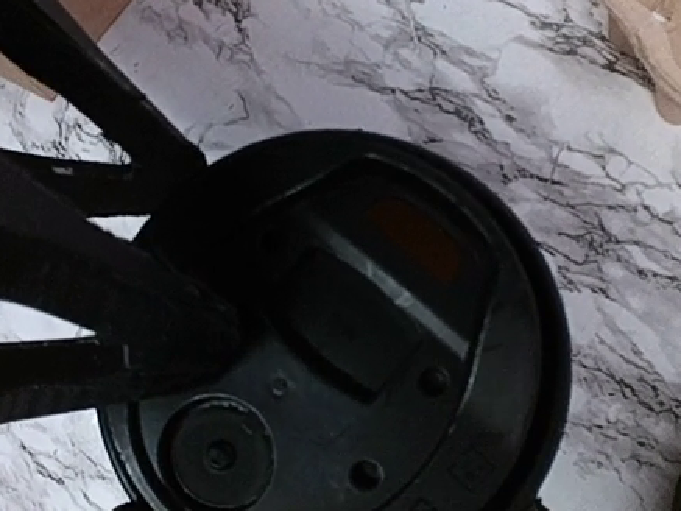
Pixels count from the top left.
1. Is point (16, 327) or is point (426, 387) the farther one from the camera?
point (16, 327)
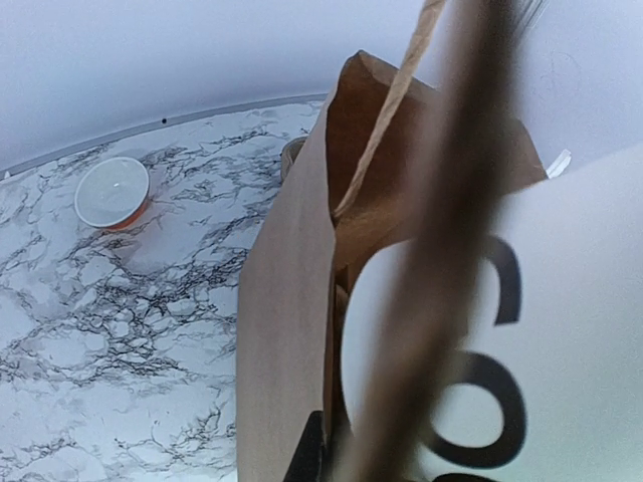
2. Is point (175, 423) or is point (174, 65) the farther one from the camera?
point (174, 65)
